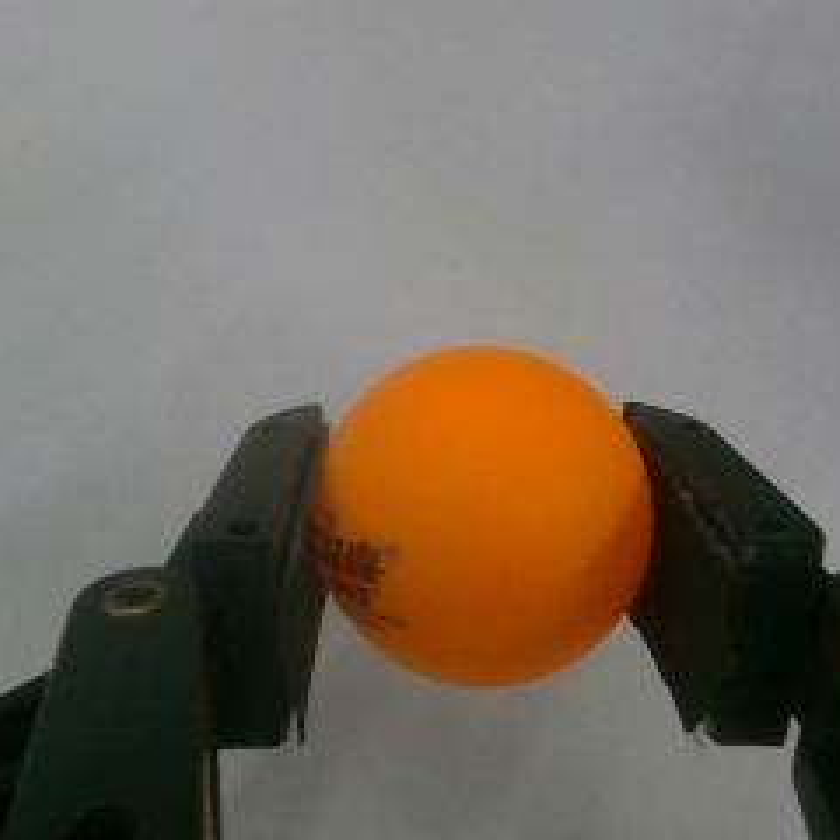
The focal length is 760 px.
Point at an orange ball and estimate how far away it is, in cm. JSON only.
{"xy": [484, 498], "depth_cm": 6.2}
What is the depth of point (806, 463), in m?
0.188
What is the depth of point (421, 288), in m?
0.186
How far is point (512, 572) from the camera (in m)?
0.063
